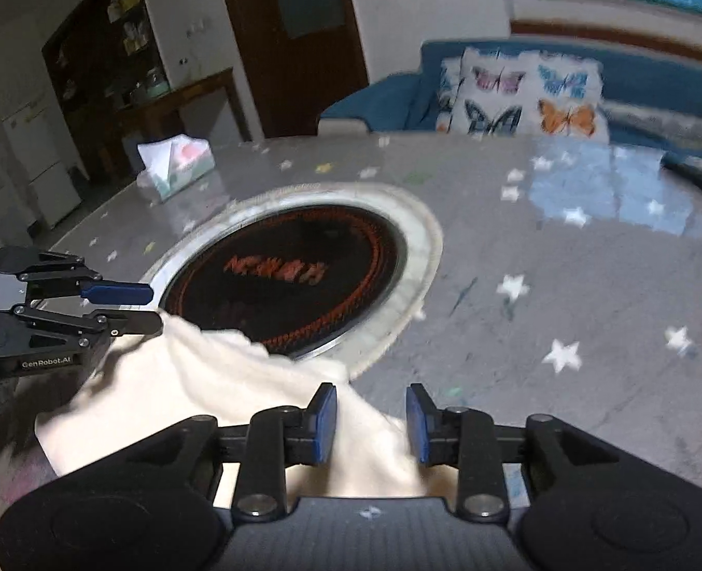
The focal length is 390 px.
Question: Where along the depth axis is point (78,444), counting from the camera?
Answer: 19.0 cm.

Question: Estimate depth: point (325,370).
Answer: 19.4 cm.

Question: What's the distance to the garment at (189,381) from the camera position?
Answer: 20.8 cm.

